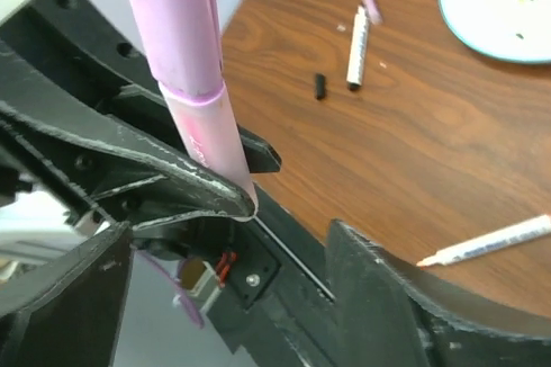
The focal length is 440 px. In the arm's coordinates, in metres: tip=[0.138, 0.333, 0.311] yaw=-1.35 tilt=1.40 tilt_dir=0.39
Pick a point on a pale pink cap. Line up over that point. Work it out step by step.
Pale pink cap: pixel (169, 15)
Where the gripper would land: (493, 322)
Error right in the image ≈ 0.032 m (as if seen from straight overhead; perspective puts the point's pixel left of the landing spot)
Error up in the image ≈ 0.035 m
Image right, in the arm's axes = (cos(yaw), sin(yaw)) = (cos(-1.35), sin(-1.35)) = (0.219, -0.976)
Image up, in the arm's axes = (-sin(yaw), cos(yaw)) = (0.976, 0.219)
Move = error right × image right + error up × image up = 0.032 × (0.219, -0.976) + 0.035 × (0.976, 0.219) = (0.041, -0.024) m
Goal = tip + move = (0.138, 0.333) + (0.041, -0.024) = (0.179, 0.309) m
Distance to move = √(0.041² + (-0.024)²) = 0.048 m
Lined up before the move (within 0.02 m)? 0.048 ≥ 0.02, so no
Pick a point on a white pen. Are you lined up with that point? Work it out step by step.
White pen: pixel (491, 239)
Where the gripper would land: (493, 322)
Error right in the image ≈ 0.016 m
Error up in the image ≈ 0.062 m
Image right, in the arm's axes = (cos(yaw), sin(yaw)) = (cos(-1.35), sin(-1.35)) = (0.219, -0.976)
Image up, in the arm's axes = (-sin(yaw), cos(yaw)) = (0.976, 0.219)
Move = error right × image right + error up × image up = 0.016 × (0.219, -0.976) + 0.062 × (0.976, 0.219) = (0.064, -0.002) m
Goal = tip + move = (0.138, 0.333) + (0.064, -0.002) = (0.202, 0.331) m
Distance to move = √(0.064² + (-0.002)²) = 0.064 m
Lined up (within 0.02 m)? 0.064 ≥ 0.02, so no
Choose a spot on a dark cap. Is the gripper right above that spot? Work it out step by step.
Dark cap: pixel (319, 84)
Where the gripper would land: (493, 322)
Error right in the image ≈ -0.118 m
Error up in the image ≈ 0.282 m
Image right, in the arm's axes = (cos(yaw), sin(yaw)) = (cos(-1.35), sin(-1.35)) = (0.219, -0.976)
Image up, in the arm's axes = (-sin(yaw), cos(yaw)) = (0.976, 0.219)
Move = error right × image right + error up × image up = -0.118 × (0.219, -0.976) + 0.282 × (0.976, 0.219) = (0.249, 0.177) m
Goal = tip + move = (0.138, 0.333) + (0.249, 0.177) = (0.387, 0.510) m
Distance to move = √(0.249² + 0.177²) = 0.305 m
Lined up (within 0.02 m)? 0.305 ≥ 0.02, so no
